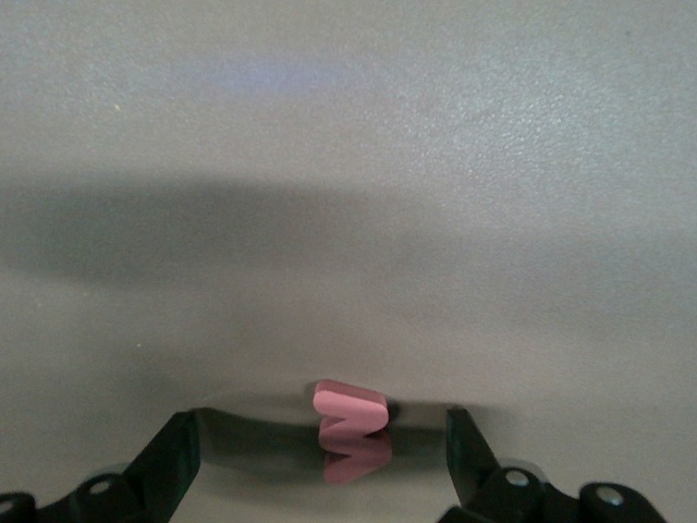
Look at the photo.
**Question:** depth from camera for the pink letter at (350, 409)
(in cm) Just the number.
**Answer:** 13.9

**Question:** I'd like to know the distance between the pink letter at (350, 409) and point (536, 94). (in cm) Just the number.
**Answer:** 11.4

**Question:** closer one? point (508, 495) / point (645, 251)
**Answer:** point (508, 495)

